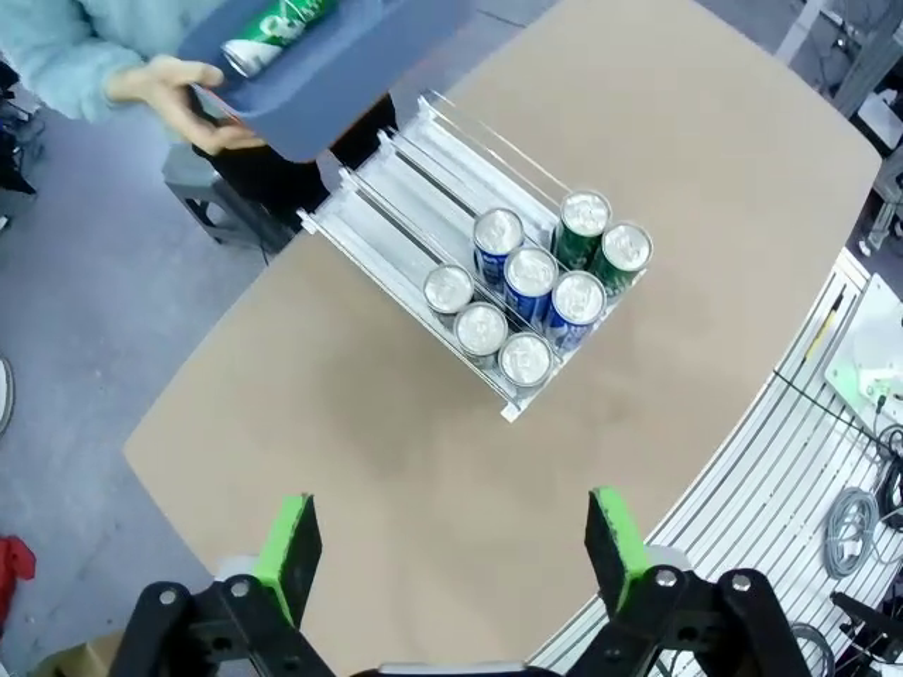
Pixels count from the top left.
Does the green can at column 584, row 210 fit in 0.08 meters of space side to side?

Yes.

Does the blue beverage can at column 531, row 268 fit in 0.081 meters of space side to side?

Yes.

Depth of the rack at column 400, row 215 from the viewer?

0.651 meters.

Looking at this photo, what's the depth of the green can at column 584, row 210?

0.487 meters.

